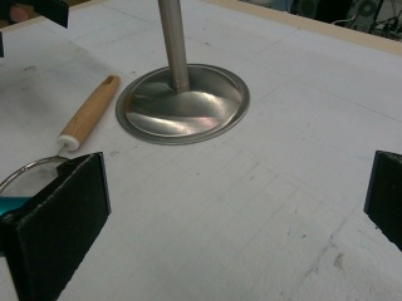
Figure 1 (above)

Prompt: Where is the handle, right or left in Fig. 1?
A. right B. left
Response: B. left

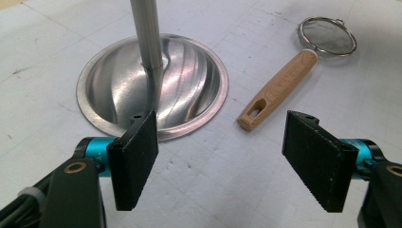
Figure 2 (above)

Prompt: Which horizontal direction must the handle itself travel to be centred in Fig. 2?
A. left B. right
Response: A. left

